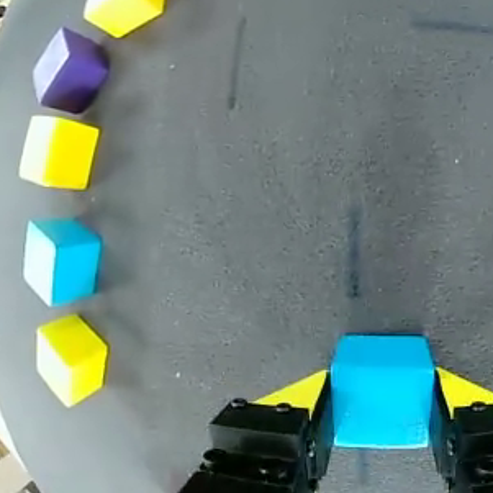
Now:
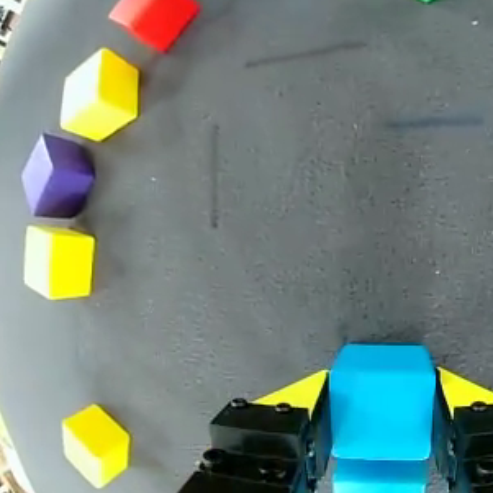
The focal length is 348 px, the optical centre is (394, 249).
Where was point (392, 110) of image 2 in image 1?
[418, 17]
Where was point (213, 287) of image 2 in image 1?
[218, 170]
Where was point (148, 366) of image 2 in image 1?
[136, 259]
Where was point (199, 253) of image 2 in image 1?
[207, 136]
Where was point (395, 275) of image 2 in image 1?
[407, 166]
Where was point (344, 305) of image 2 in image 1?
[352, 191]
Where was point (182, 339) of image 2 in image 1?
[176, 227]
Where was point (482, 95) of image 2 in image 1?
out of view
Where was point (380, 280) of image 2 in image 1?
[391, 169]
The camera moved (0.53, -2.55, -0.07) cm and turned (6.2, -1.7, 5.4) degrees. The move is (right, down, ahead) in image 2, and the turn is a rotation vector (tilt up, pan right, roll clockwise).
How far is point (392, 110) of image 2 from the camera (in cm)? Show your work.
Match in image 1: (418, 17)
Lens distortion: too large to triangulate
Depth ≈ 11.9 cm
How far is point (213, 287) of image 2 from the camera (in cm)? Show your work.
Match in image 1: (218, 170)
Lens distortion: too large to triangulate
Depth ≈ 12.2 cm
